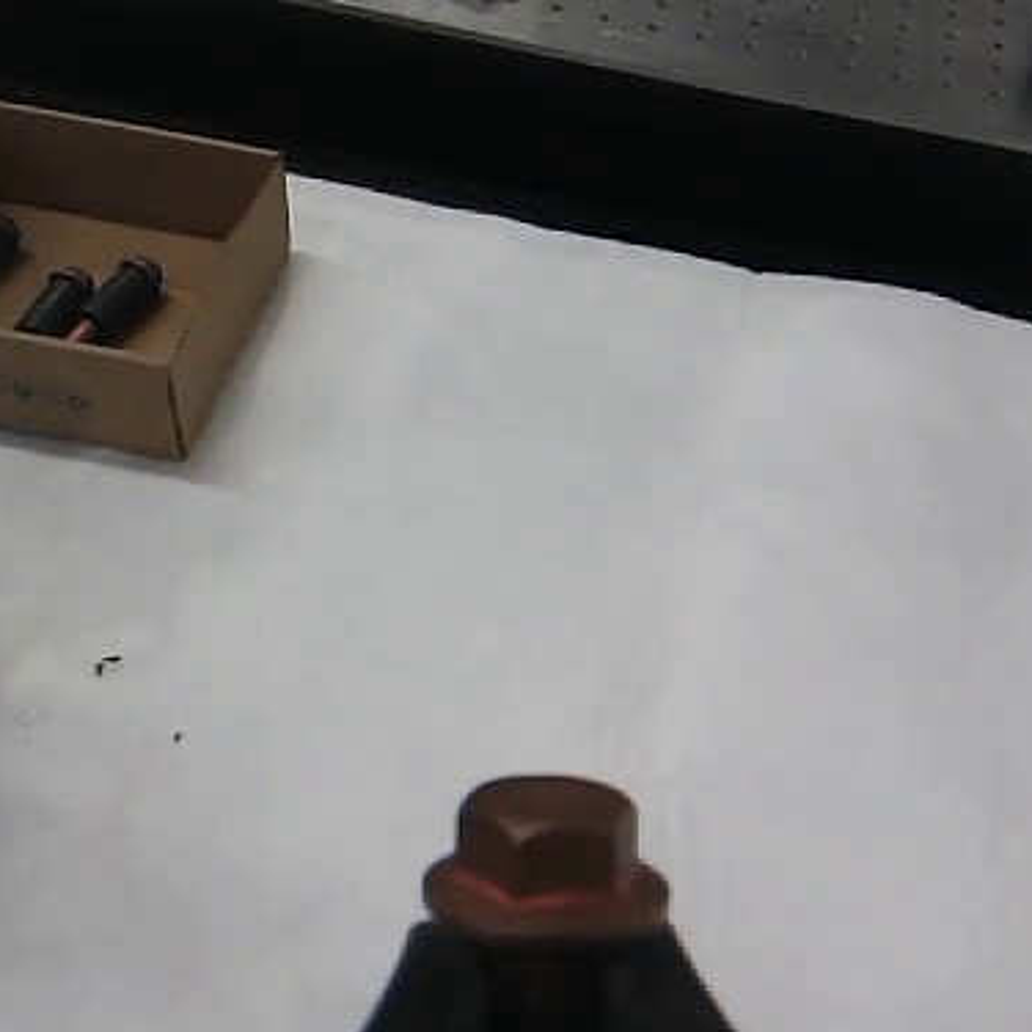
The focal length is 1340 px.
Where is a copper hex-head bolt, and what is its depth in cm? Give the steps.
Location: (549, 868)
Edges: (444, 860), (639, 860)
Apparent size = 639 − 444 = 195 px
Physical size ≈ 1.6 cm
Depth = focal length × physical size / apparent size = 1340 × 1.6 / 195 = 11.0 cm
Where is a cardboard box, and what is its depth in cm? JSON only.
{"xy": [94, 191], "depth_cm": 61.4}
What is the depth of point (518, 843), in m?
0.101
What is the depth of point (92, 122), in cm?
59.0
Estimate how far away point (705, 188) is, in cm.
66.9
